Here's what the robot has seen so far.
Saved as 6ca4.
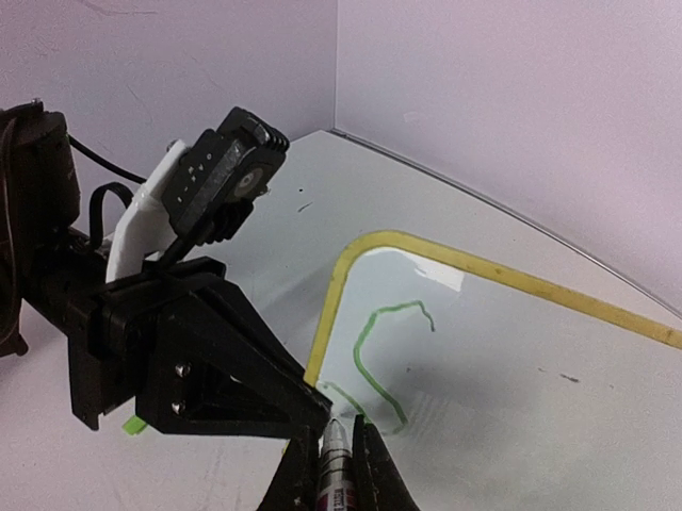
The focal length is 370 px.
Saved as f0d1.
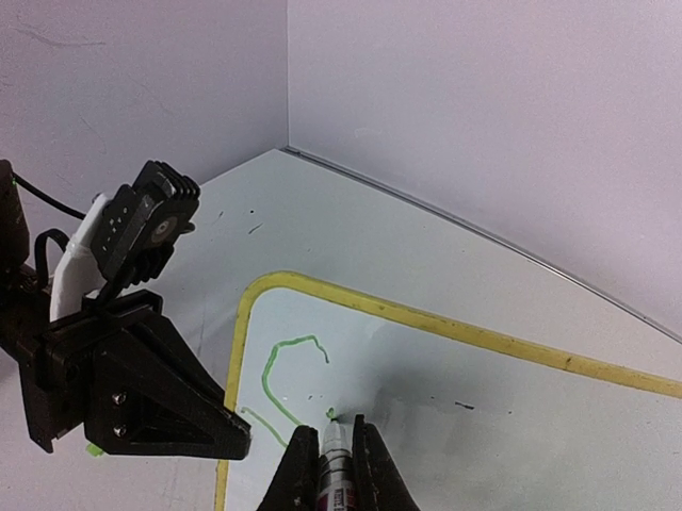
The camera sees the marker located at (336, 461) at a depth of 7.7 centimetres.
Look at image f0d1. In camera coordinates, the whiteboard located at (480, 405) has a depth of 12.7 centimetres.
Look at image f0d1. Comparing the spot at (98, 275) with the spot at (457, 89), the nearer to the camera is the spot at (98, 275).
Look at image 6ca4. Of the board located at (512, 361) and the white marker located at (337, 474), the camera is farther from the board.
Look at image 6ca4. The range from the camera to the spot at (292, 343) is 31.7 centimetres.
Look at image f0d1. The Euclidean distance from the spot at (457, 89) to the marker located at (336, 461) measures 47.9 centimetres.
